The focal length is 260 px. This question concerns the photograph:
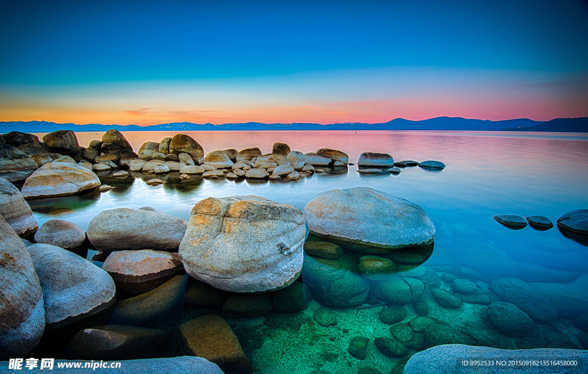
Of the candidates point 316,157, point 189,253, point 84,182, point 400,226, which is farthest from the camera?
point 316,157

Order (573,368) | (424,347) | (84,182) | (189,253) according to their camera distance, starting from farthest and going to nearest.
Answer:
1. (84,182)
2. (189,253)
3. (424,347)
4. (573,368)

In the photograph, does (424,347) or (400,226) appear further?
(400,226)

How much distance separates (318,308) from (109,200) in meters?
11.0

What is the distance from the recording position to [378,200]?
22.8ft

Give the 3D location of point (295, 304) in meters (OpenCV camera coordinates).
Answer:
(0.02, 2.05, 4.52)

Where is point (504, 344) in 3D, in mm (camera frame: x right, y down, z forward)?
(3056, 2285, 3765)

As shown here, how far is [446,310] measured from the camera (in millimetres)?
4469

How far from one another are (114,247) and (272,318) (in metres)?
3.85

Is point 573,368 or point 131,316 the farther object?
point 131,316

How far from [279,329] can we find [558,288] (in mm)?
5563

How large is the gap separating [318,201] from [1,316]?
6.16m

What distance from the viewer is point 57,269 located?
391cm

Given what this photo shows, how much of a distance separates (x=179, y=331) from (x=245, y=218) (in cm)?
196

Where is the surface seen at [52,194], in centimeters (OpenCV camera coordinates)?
(-1043, 31, 1122)

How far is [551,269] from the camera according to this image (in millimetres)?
5899

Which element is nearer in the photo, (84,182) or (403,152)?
(84,182)

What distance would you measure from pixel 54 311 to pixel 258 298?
2.84 meters

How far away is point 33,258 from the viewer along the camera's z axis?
4.03m

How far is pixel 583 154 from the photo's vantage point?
1042 inches

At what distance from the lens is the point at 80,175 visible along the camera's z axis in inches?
480

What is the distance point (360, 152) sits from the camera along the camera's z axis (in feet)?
101

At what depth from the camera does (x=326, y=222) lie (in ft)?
23.1
